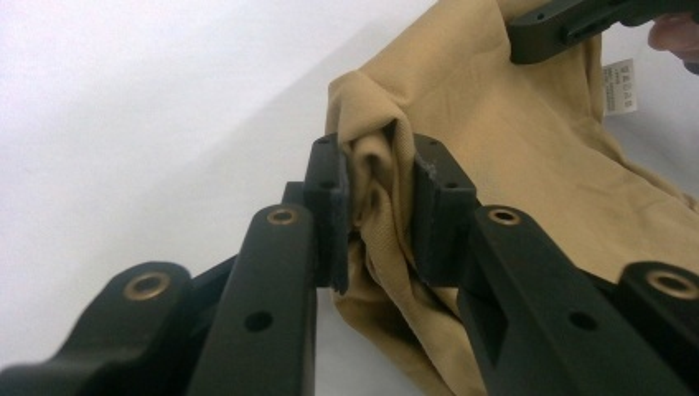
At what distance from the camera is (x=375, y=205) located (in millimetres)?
101

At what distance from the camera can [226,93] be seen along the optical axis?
172 mm

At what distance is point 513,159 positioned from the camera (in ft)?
0.60

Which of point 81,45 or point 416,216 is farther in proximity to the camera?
point 81,45

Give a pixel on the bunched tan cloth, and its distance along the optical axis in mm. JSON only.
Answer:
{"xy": [497, 124], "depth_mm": 182}

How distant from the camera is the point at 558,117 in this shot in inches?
7.88

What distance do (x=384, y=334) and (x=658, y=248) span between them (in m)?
0.16

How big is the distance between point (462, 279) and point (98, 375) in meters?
0.07

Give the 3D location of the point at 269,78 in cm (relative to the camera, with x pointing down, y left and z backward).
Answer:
(-6.1, 4.0, -18.2)

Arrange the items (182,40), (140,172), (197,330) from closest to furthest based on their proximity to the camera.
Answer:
(197,330)
(140,172)
(182,40)

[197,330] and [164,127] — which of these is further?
[164,127]

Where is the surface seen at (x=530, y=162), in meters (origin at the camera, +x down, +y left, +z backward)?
(-0.018, -0.095, -0.185)

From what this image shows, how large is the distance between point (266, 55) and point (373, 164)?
0.12 m

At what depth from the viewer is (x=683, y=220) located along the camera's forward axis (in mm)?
188

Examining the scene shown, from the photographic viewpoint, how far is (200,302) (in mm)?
68

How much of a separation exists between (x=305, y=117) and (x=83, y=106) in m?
0.10

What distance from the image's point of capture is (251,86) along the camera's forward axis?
177 millimetres

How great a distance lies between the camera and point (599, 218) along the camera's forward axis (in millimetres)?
185

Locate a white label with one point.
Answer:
[620,84]
